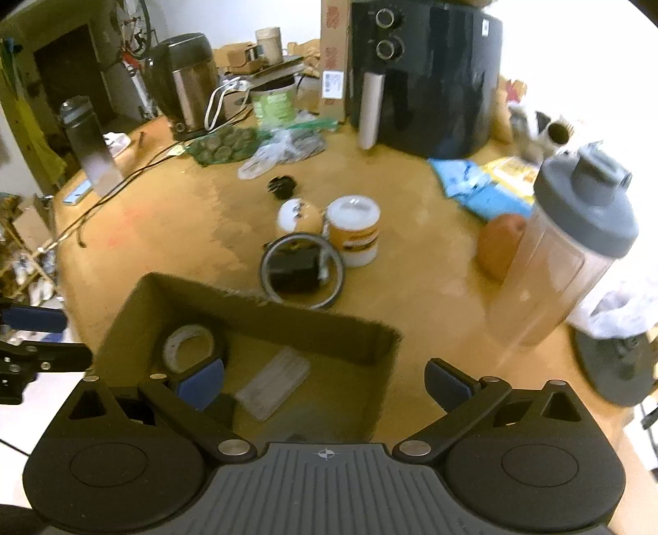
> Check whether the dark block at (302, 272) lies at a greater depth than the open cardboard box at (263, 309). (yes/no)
yes
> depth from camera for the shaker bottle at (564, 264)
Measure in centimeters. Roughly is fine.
17 centimeters.
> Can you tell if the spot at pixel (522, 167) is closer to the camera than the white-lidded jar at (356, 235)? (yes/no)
no
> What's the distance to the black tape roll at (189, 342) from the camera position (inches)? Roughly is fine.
Looks like 11 inches.
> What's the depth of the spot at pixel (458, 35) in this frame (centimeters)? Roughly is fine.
It's roughly 31 centimeters from the lens.
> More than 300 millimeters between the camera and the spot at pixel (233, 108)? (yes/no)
yes
